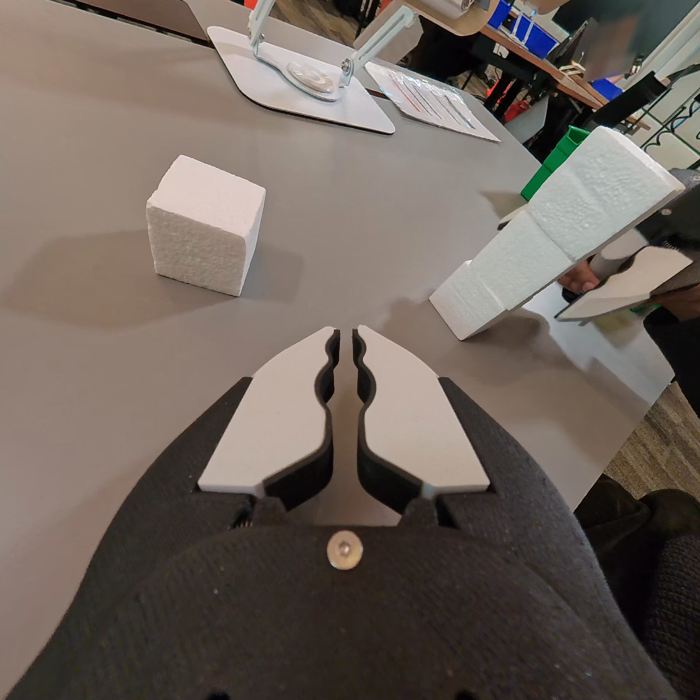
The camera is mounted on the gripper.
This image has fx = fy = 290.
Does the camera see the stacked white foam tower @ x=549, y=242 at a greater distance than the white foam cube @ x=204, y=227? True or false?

True

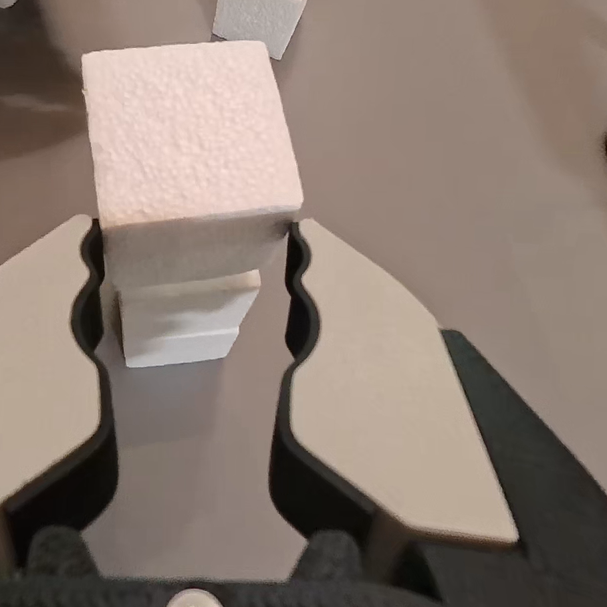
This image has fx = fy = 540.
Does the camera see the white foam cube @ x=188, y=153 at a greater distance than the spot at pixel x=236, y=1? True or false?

False

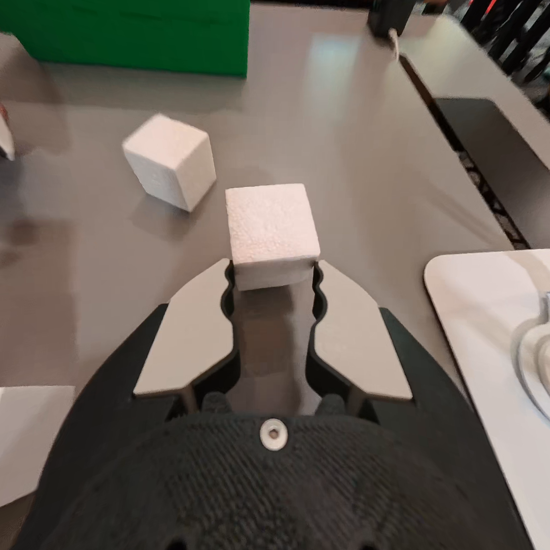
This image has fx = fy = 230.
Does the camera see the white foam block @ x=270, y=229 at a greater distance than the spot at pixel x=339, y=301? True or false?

True

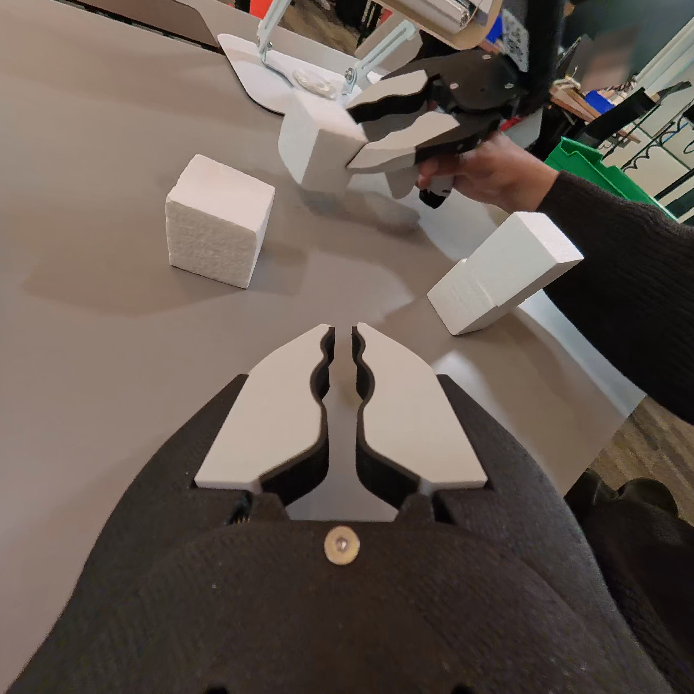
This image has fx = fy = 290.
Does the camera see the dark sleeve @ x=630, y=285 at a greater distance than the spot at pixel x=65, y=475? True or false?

True

